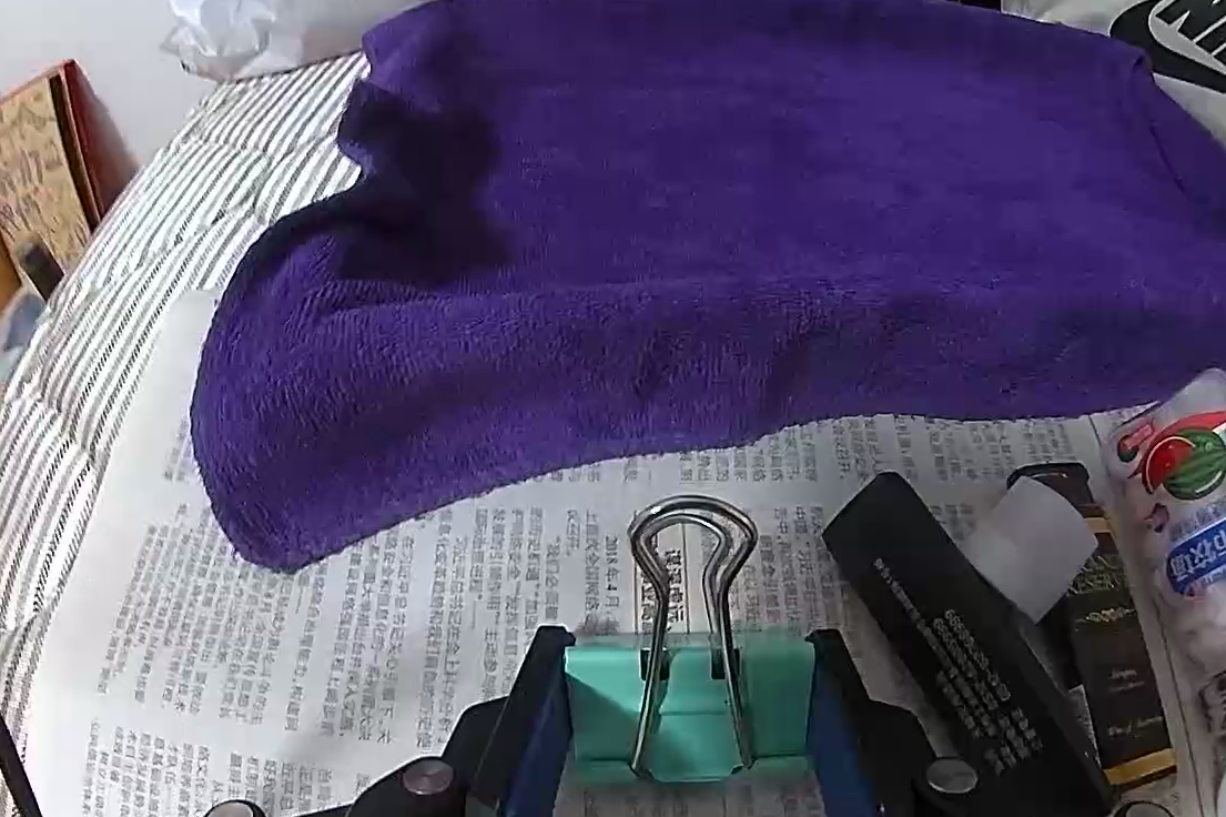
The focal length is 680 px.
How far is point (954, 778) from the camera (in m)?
0.072
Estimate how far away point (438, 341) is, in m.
0.119
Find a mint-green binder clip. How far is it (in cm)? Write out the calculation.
Location: (664, 708)
Edge pixels: (584, 641), (800, 638)
Apparent size = √((800 - 584)² + (641 - 638)²) = 216 px
True size ≈ 3.6 cm
Depth = focal length × true size / apparent size = 680 × 3.6 / 216 = 11.3 cm
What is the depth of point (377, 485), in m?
0.131
